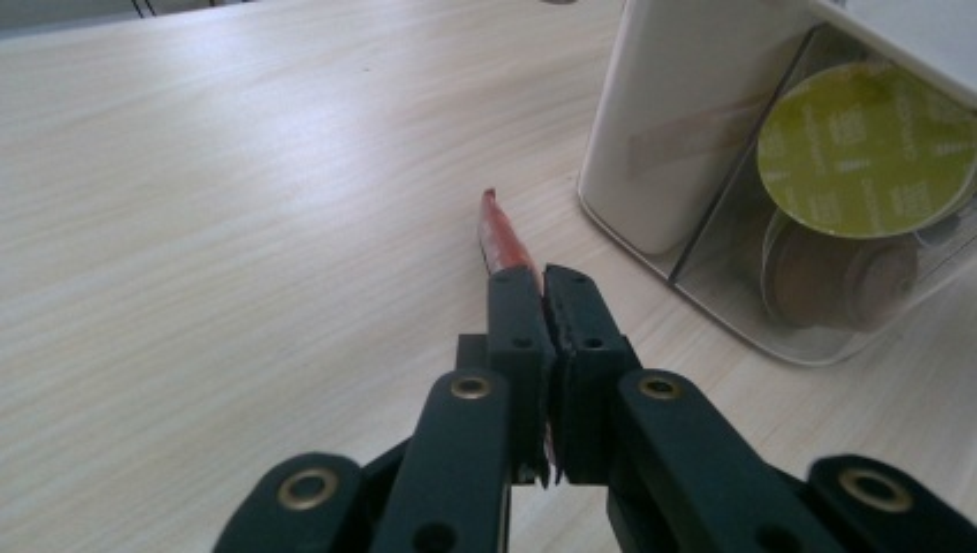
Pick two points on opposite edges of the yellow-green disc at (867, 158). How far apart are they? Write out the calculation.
True size ≈ 5.2 cm
Edges: (867, 63), (867, 236)
Size in the image = 236 − 63 = 173 px
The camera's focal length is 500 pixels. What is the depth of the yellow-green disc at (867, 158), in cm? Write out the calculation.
Distance = focal length × true size ÷ size in the image = 500 × 5.2 ÷ 173 = 15.0 cm
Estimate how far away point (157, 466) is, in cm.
15.4
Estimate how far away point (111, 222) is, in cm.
21.4
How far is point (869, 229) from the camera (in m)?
0.154
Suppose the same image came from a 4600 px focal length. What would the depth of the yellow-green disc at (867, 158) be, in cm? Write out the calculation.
Distance = focal length × true size ÷ size in the image = 4600 × 5.2 ÷ 173 = 138.3 cm
